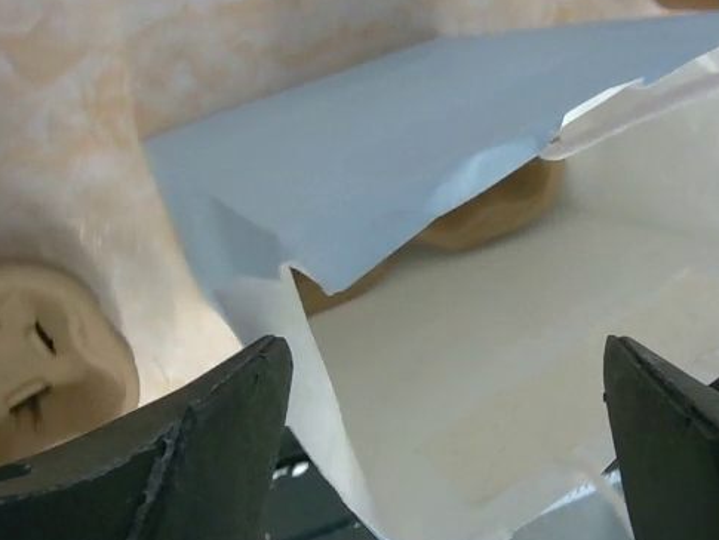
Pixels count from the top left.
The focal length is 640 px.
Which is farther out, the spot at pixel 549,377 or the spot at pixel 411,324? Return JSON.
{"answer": "spot at pixel 411,324"}
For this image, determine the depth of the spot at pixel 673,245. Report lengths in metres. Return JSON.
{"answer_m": 0.301}
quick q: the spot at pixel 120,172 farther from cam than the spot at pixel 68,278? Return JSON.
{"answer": true}
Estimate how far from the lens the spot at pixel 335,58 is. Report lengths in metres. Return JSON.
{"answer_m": 0.411}
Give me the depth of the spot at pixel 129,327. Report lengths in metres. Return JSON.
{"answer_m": 0.400}
